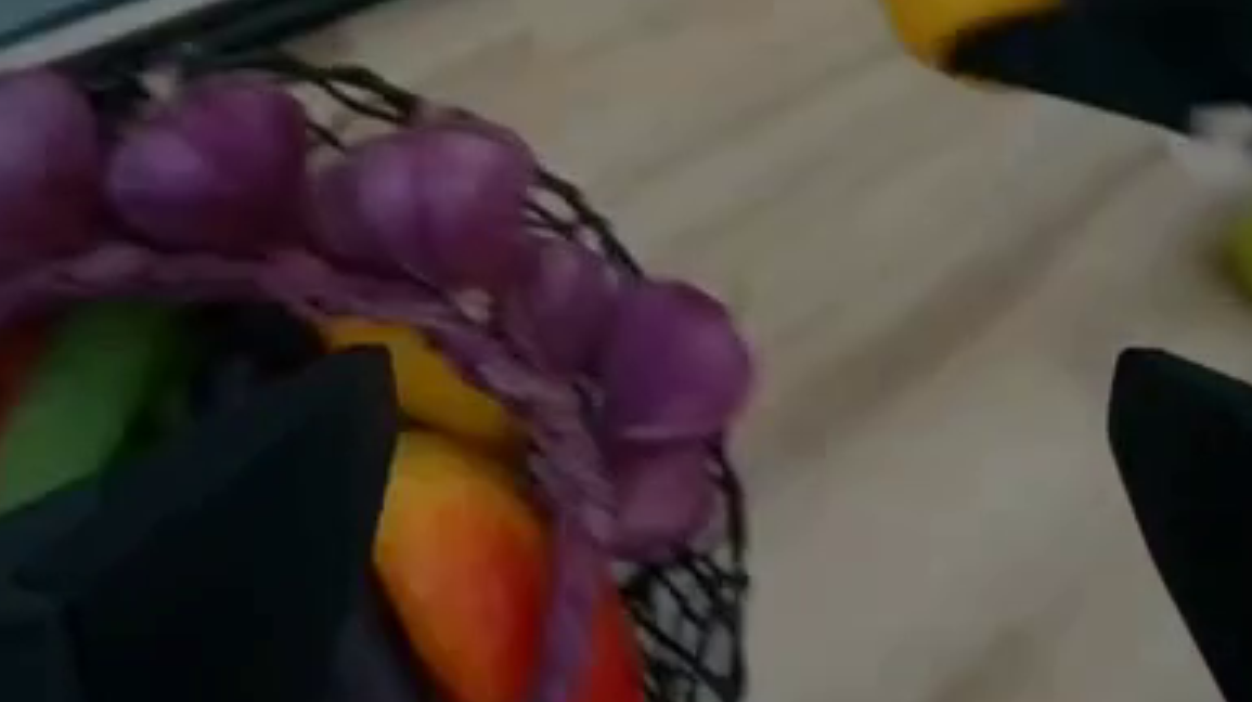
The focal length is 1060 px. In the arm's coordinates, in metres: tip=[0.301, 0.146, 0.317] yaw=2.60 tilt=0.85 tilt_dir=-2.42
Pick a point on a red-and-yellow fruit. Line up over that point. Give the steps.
Red-and-yellow fruit: at (463, 547)
Going straight down, the gripper lands at: (460, 610)
Gap right in the picture ≈ -0.001 m
Gap up in the picture ≈ 0.018 m
Picture right, in the arm's axes = (cos(yaw), sin(yaw)) = (cos(2.60), sin(2.60)) = (-0.857, 0.516)
Picture up, in the arm's axes = (-sin(yaw), cos(yaw)) = (-0.516, -0.857)
Move = gap right × picture right + gap up × picture up = -0.001 × (-0.857, 0.516) + 0.018 × (-0.516, -0.857) = (-0.008, -0.016) m
Goal = tip + move = (0.301, 0.146) + (-0.008, -0.016) = (0.293, 0.130) m
Distance to move = √((-0.008)² + (-0.016)²) = 0.018 m
Lined up already (within 0.02 m)? 0.018 < 0.02, so yes
